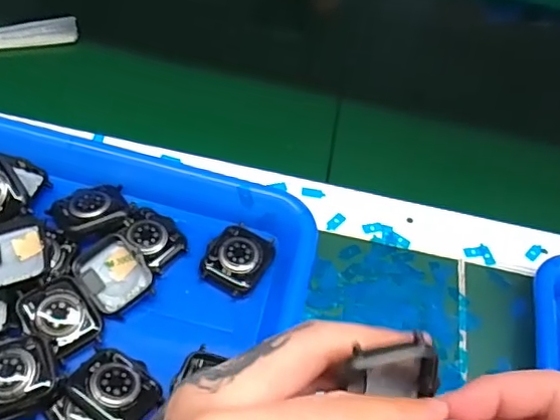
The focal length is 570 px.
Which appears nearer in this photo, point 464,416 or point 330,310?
point 464,416

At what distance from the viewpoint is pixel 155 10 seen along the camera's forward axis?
5.570 ft

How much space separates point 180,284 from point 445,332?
0.169m

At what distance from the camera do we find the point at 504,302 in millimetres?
378

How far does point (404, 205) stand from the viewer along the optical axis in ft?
1.352

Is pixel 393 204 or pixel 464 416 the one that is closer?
pixel 464 416

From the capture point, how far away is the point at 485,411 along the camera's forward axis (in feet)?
0.678

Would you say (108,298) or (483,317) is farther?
(483,317)

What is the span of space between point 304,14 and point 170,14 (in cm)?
75.0

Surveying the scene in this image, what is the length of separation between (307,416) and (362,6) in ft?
3.340

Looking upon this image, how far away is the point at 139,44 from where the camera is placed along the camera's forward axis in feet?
5.614

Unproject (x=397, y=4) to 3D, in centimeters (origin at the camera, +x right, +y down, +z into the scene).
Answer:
(21.5, -37.5, 106.6)

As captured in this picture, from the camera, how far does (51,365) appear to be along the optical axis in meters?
0.290

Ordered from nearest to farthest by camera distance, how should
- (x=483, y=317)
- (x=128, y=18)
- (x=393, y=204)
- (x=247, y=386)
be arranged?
1. (x=247, y=386)
2. (x=483, y=317)
3. (x=393, y=204)
4. (x=128, y=18)

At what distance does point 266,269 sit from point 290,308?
3.9 centimetres

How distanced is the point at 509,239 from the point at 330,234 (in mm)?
132

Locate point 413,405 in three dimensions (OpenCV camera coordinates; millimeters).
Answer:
(47, 69, 197)

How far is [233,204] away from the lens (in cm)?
36.9

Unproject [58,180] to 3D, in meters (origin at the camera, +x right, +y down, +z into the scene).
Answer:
(-0.145, -0.019, 0.373)

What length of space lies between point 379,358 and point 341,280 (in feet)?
0.569

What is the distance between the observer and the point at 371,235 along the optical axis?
0.391 meters

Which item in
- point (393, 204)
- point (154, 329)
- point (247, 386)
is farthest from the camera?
point (393, 204)

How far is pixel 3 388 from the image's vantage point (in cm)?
27.9
